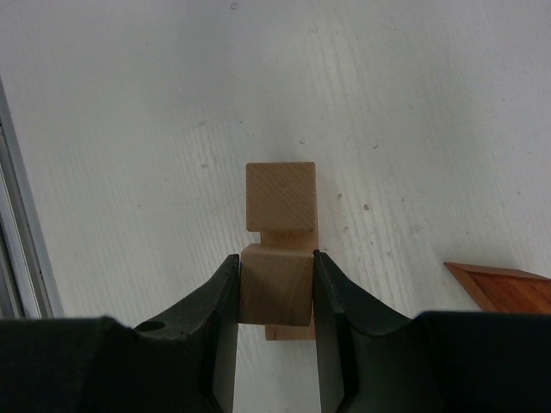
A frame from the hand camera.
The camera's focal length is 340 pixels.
[request] How far away is the brown block @ [276, 274] from the hand's fingertips? [millimeters]
[reply] 11
